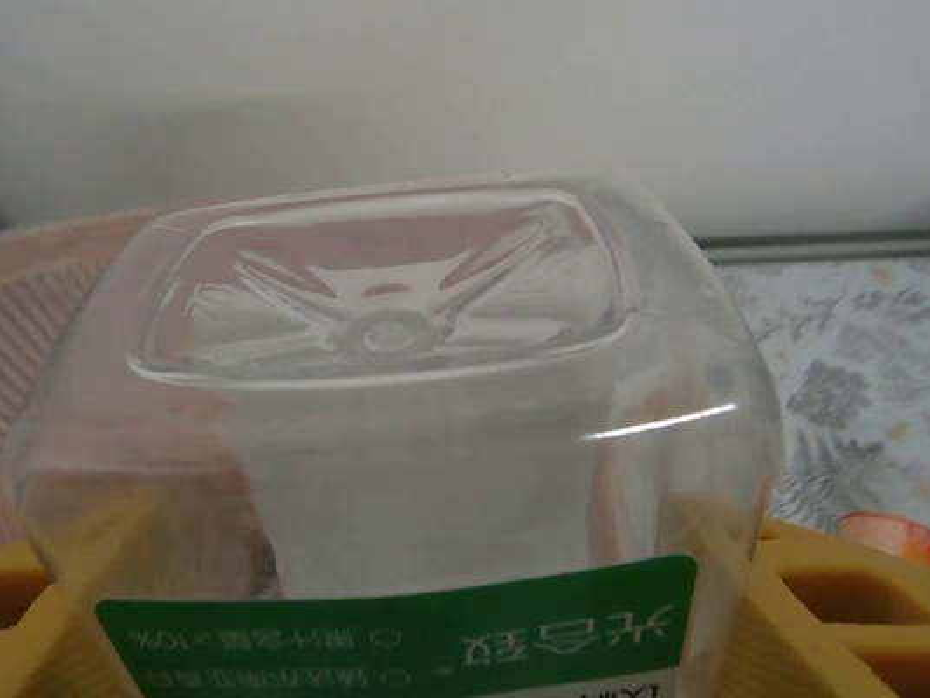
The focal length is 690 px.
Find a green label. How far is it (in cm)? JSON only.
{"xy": [402, 636], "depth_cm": 4.2}
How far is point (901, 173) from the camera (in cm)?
60.6
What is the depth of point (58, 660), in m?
0.064
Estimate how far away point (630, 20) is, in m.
0.448
